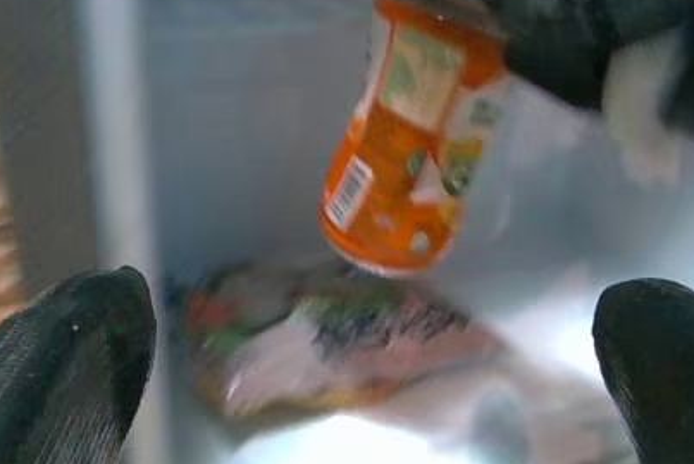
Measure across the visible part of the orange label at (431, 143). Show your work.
Actual size ~ 4.9 cm
Endpoints: (350, 121), (481, 157)
Apparent size = sqrt((481 - 350)**2 + (157 - 121)**2) = 136 px
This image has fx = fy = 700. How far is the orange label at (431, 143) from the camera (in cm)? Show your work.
Distance = focal length * actual size / apparent size = 700 * 4.9 / 136 = 25.2 cm
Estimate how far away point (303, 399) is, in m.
0.32
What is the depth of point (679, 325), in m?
0.08
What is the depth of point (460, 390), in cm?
35.4
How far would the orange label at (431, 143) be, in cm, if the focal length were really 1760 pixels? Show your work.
Distance = focal length * actual size / apparent size = 1760 * 4.9 / 136 = 63.4 cm
